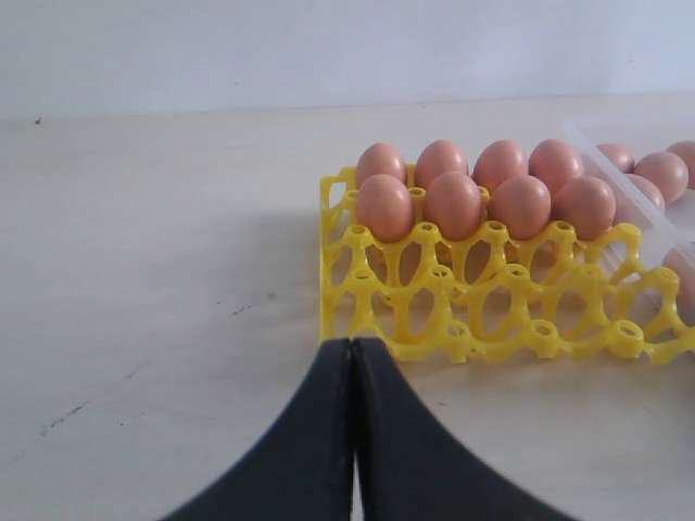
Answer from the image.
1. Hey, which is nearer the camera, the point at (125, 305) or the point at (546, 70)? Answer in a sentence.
The point at (125, 305) and the point at (546, 70) differ in depth, and the closer of them is the point at (125, 305).
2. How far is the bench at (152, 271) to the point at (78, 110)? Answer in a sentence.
The straight-line distance between the bench at (152, 271) and the point at (78, 110) is 33.2 centimetres.
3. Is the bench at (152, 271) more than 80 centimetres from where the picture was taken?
no
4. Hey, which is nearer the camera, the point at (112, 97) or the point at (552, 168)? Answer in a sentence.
In this photo, of the point at (112, 97) and the point at (552, 168), the one closer to the camera is the point at (552, 168).
